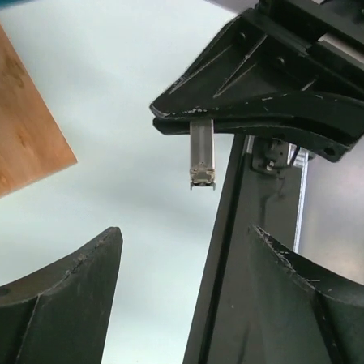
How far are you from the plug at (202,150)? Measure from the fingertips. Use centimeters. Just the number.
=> 6
